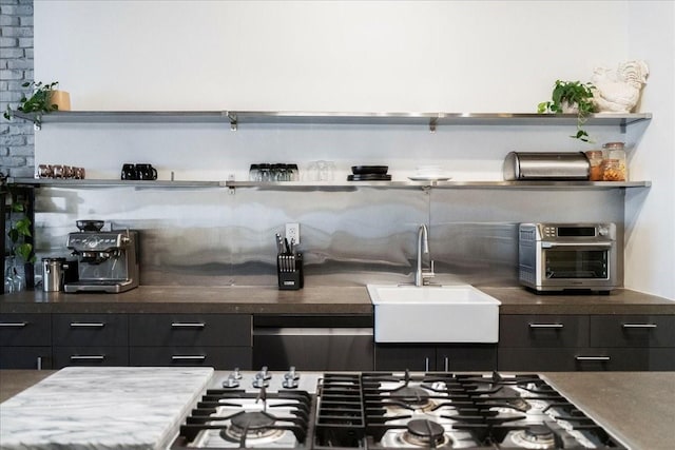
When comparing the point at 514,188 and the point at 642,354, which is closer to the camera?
the point at 642,354

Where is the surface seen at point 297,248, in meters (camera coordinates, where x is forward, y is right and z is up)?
(3.42, -0.26, -0.15)

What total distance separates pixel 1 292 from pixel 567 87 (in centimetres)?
363

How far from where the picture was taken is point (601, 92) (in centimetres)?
327

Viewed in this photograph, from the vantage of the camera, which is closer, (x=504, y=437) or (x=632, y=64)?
(x=504, y=437)

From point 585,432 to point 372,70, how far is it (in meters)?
2.79

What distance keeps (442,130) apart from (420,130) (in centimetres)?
15

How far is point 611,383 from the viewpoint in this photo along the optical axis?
147 centimetres

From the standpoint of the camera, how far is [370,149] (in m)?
3.46

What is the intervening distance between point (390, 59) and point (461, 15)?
1.82 feet

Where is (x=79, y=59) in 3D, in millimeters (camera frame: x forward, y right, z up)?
(3420, -1691, 1086)

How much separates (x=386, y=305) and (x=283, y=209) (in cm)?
110

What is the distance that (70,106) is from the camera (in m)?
3.31

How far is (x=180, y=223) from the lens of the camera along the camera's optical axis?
3420mm

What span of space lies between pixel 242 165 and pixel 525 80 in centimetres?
197

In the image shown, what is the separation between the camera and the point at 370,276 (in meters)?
3.43

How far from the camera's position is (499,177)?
11.4 ft

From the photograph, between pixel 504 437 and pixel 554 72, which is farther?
pixel 554 72

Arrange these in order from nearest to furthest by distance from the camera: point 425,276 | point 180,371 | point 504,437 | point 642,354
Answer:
point 504,437, point 180,371, point 642,354, point 425,276

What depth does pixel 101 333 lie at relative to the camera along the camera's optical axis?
274 centimetres

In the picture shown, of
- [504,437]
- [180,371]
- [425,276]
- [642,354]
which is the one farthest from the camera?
[425,276]

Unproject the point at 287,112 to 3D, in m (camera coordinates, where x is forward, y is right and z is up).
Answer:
(3.12, -0.30, 0.68)

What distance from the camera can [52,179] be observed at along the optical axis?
3.17 metres
